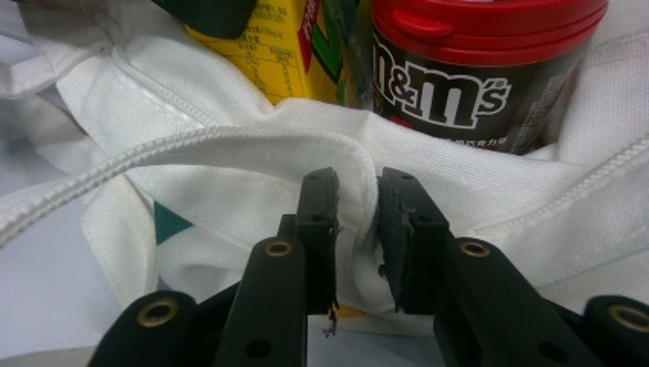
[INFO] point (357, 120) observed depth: 10.2 centimetres
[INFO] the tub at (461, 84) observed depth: 9.2 centimetres
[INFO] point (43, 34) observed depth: 13.5 centimetres
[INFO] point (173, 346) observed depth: 5.0 centimetres
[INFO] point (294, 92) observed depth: 10.9 centimetres
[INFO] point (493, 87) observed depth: 9.1 centimetres
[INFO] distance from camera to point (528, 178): 8.8 centimetres
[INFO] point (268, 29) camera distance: 9.5 centimetres
